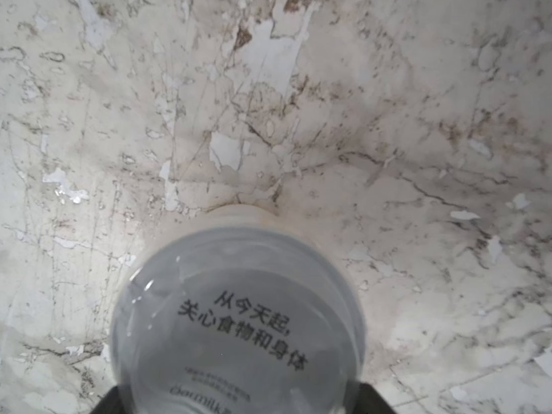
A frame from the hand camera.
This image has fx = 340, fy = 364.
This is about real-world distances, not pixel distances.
As the crow flies, the spot at (511, 67) to the spot at (280, 94) is nine centimetres.
The spot at (232, 109) appears at a camera distance of thirteen centimetres.
Of the spot at (98, 334) and the spot at (244, 21), the more distant from the viewpoint is the spot at (98, 334).
The spot at (511, 67) sits fourteen centimetres from the camera.
The camera is separated from the spot at (161, 219) by fourteen centimetres.
In the real scene, the spot at (232, 109) and the spot at (161, 219) are separated by five centimetres, point to point.
